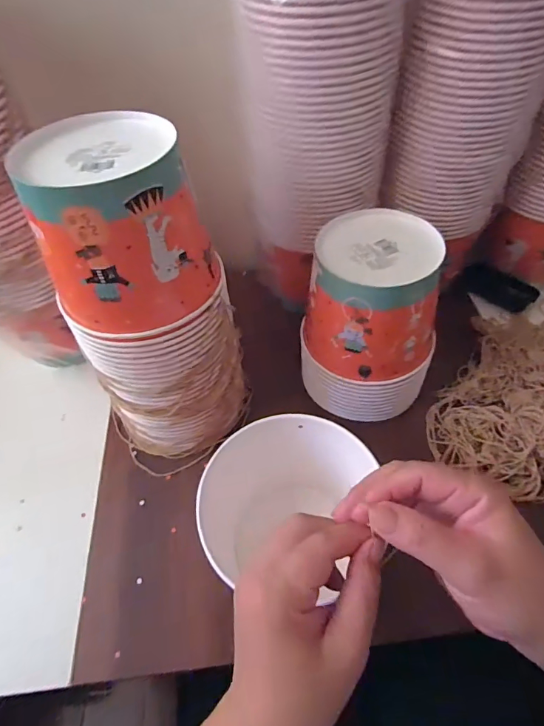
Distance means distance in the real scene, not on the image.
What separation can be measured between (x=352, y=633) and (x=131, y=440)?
41.2cm

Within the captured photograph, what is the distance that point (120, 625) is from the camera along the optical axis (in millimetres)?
427

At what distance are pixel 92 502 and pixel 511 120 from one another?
63.1 cm

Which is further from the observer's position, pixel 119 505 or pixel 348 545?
pixel 119 505

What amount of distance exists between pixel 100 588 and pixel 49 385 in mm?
296

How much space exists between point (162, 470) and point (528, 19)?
1.922 feet

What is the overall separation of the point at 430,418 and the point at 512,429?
0.312ft

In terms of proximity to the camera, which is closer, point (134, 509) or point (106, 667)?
point (106, 667)

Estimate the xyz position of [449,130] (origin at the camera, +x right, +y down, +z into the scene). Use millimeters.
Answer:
(196, -258, 473)

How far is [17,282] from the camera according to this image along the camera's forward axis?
19.73 inches

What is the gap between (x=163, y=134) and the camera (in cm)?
33.9

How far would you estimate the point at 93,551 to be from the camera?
0.474 metres

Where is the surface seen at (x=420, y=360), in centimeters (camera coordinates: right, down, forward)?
(17.4, -0.3, 49.9)

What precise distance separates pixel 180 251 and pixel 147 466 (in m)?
0.294

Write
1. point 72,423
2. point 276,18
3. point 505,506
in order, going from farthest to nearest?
point 72,423, point 276,18, point 505,506

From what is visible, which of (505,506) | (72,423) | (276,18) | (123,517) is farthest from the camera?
(72,423)

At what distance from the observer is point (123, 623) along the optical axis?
428 millimetres

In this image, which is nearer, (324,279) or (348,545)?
(348,545)

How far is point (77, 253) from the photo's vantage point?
33.1 centimetres

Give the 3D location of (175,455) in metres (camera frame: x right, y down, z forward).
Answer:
(-0.123, 0.117, 0.544)

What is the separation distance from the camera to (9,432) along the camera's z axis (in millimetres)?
561

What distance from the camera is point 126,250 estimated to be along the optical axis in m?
0.335

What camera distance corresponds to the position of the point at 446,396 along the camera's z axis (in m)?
0.558
